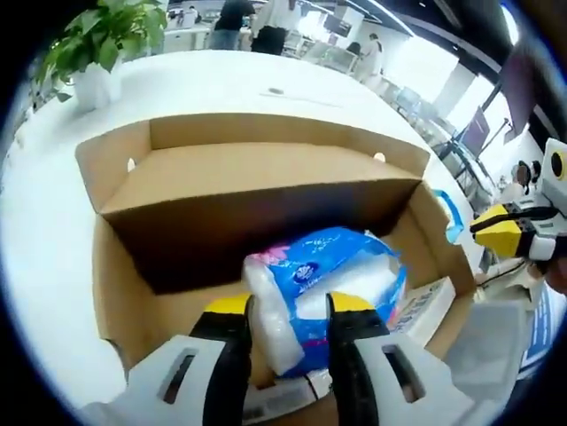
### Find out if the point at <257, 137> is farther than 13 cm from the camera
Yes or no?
yes

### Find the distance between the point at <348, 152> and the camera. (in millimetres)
~248 mm

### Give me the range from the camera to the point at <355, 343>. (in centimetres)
~5.6 cm

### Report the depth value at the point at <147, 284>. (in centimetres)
~10.7 cm

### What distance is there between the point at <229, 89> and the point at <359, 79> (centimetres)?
~339.2 cm

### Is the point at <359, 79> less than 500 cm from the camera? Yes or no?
yes

